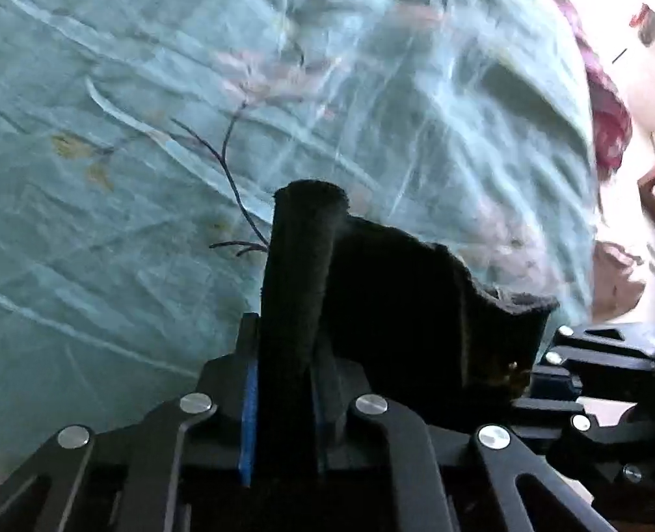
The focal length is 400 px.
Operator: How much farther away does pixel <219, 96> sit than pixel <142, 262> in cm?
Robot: 3.3
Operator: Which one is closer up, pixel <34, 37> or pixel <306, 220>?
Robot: pixel <306, 220>
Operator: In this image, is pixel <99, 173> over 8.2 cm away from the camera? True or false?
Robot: true
